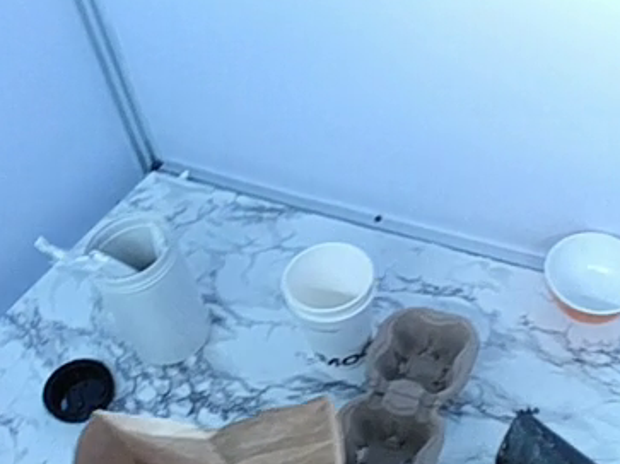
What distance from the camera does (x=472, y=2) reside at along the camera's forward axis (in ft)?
1.765

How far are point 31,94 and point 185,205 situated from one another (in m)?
0.292

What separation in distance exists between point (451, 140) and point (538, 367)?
0.274 meters

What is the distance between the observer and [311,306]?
0.591 meters

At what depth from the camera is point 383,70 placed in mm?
652

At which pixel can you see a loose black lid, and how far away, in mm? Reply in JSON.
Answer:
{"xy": [77, 389], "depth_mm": 656}

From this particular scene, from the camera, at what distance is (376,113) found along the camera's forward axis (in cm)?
69.8

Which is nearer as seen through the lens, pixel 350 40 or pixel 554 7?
pixel 554 7

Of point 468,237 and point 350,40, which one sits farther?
point 468,237

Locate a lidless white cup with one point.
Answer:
(330, 295)

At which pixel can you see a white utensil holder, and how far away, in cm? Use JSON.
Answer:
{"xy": [142, 289], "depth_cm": 58.9}

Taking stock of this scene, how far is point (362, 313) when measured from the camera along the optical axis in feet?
1.844

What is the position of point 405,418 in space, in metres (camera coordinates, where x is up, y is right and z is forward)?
(-0.177, 0.092, 0.537)

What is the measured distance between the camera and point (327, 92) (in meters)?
0.718

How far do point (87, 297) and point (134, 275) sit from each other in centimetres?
24.9

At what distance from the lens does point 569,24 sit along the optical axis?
0.499 meters

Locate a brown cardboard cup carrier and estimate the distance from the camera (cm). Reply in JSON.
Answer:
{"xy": [407, 403], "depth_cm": 54.1}

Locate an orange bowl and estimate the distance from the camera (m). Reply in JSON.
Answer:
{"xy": [596, 275], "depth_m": 0.625}

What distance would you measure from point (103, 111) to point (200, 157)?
18.2 centimetres

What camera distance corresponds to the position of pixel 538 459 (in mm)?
89

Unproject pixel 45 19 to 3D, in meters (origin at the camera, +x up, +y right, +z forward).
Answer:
(0.314, -0.392, 0.775)

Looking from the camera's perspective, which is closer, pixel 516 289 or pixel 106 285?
pixel 106 285
